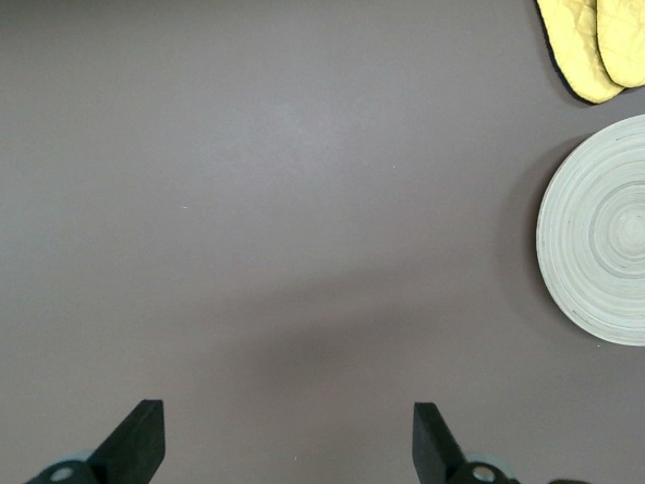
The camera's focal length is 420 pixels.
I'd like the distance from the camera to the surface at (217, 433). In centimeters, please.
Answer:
58.7
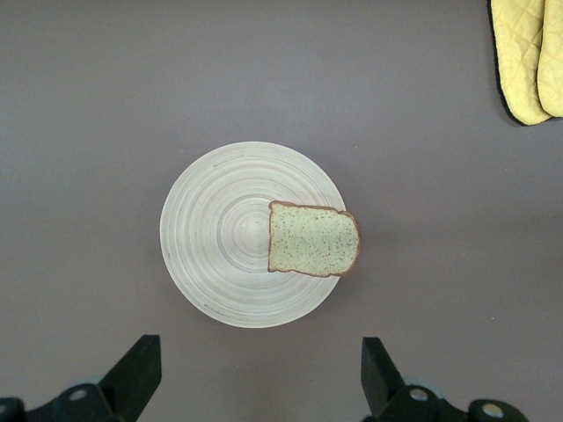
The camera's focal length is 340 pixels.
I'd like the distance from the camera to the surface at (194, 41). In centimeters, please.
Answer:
52.4
